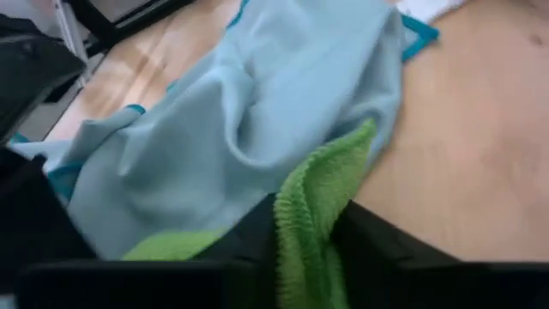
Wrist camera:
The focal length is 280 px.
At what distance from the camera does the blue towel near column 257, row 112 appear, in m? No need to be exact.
Around 0.14 m.
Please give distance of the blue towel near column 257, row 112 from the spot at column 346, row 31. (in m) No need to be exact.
Around 0.07 m.
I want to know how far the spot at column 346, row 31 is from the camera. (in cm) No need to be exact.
Around 15 cm.
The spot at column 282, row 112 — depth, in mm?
Around 130 mm.
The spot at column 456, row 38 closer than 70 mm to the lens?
No.
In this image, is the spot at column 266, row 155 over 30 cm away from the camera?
No.
